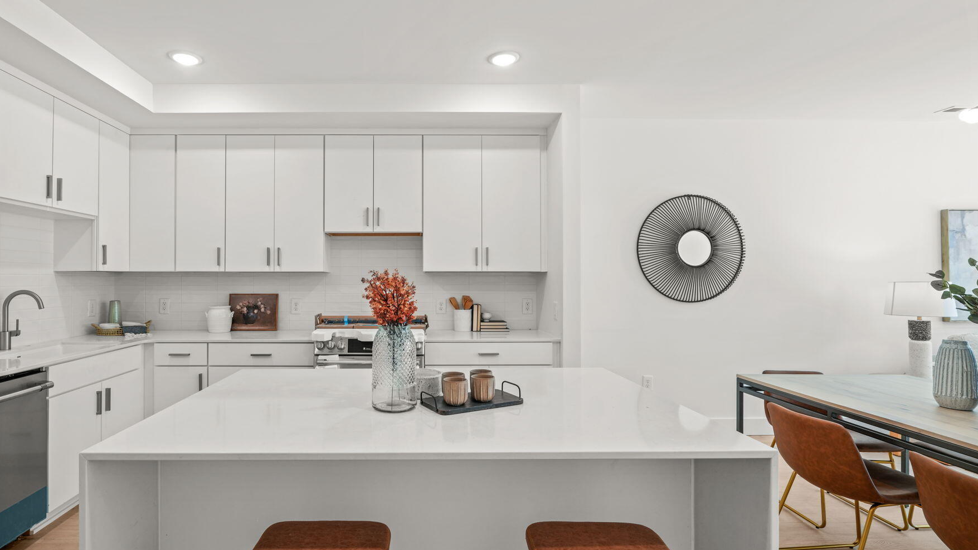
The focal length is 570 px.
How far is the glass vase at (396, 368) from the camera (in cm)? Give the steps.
Edges: (394, 325), (393, 412)
True size: about 26.3 cm
Size in pixels = sqrt((394 - 393)^2 + (412 - 325)^2) = 87 px
Distance = focal length * true size / size in pixels = 570 * 26.3 / 87 = 172.3 cm
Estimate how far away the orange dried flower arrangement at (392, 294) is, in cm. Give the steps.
Edges: (363, 295), (415, 295)
True size: about 15.2 cm
Size in pixels = 415 - 363 = 52 px
Distance = focal length * true size / size in pixels = 570 * 15.2 / 52 = 166.6 cm
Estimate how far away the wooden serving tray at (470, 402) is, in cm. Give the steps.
Edges: (420, 404), (523, 399)
True size: about 32.4 cm
Size in pixels = sqrt((523 - 420)^2 + (404 - 399)^2) = 103 px
Distance = focal length * true size / size in pixels = 570 * 32.4 / 103 = 179.3 cm
